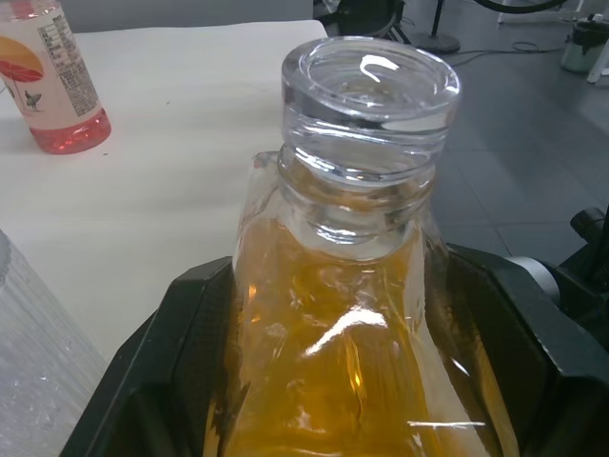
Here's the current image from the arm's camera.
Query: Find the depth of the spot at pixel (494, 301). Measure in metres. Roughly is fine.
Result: 0.07 m
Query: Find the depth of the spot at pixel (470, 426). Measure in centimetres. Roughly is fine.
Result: 7 cm
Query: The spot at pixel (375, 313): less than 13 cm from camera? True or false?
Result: true
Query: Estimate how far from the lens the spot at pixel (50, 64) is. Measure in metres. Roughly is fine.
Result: 0.28 m
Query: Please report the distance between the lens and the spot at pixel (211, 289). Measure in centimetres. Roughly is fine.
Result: 7 cm
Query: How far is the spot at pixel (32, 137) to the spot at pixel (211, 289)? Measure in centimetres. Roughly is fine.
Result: 37 cm
